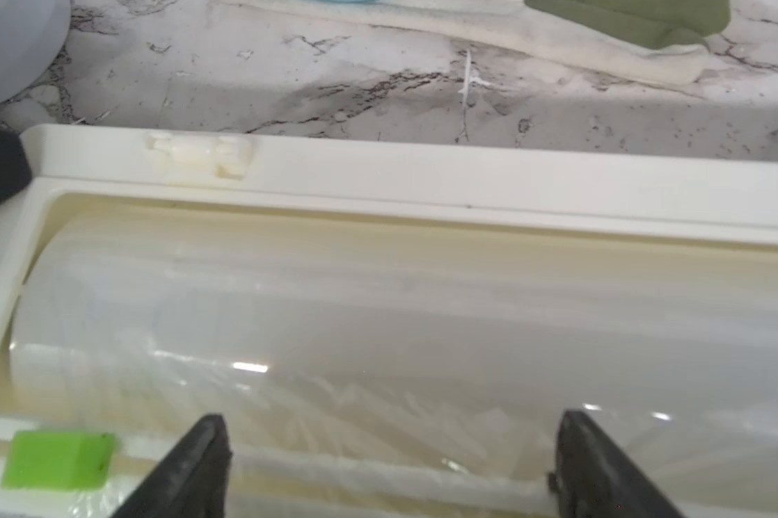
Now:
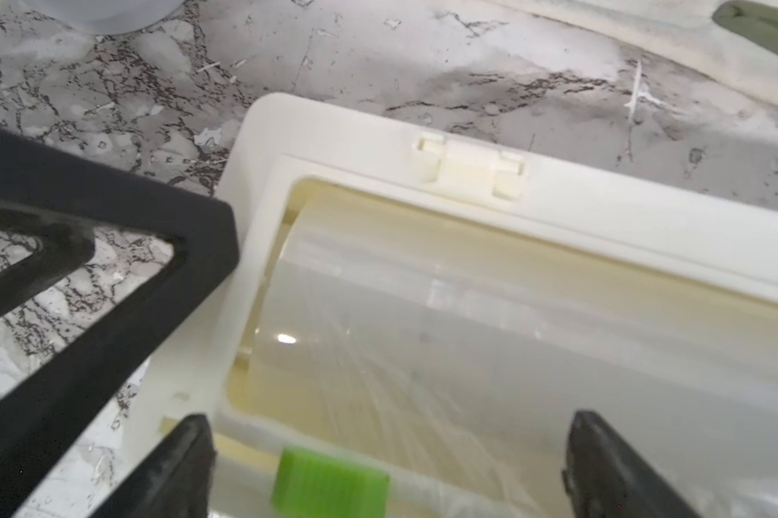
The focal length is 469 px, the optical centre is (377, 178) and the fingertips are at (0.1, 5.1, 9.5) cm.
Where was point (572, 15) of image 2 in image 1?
[400, 20]
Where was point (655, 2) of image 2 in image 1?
out of view
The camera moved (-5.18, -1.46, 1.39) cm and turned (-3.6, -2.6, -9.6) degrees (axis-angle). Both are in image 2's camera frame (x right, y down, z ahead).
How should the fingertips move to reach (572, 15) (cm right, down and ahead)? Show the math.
In image 1: (400, 20)
Lens distortion: small
With the camera's turn undone = (400, 20) rotated by (3.6, 2.6, 9.6) degrees = (451, -6)
Disparity in x = 451 − 572 = -121 px
Pixels from centre = 451 − 377 = 74 px
Depth = (focal length × move right − pixels from centre × move ahead) ÷ disparity = (469 × (-5.18) − 74 × 1.39) ÷ (-121) = (-2429.42 − 102.86) ÷ (-121) = -2532.28 ÷ (-121) = 20.9 cm
Right of the camera ≈ 8.7 cm
Down from the camera ≈ -6.8 cm
From the fingertips = (right, down, depth) − fingertips = (8.7, -6.8, 20.9) − (0.1, 5.1, 9.5) = (8.6, -11.9, 11.4) cm
Between the fingers? no
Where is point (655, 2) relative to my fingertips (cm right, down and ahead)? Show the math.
In image 1: out of view, so can't triangulate
Estimated depth ≈ 21.1 cm
Right of the camera ≈ 12.5 cm
Down from the camera ≈ -7.4 cm
From the fingertips = (right, down, depth) − fingertips = (12.5, -7.4, 21.1) − (0.1, 5.1, 9.5) = (12.4, -12.5, 11.6) cm
Between the fingers? no
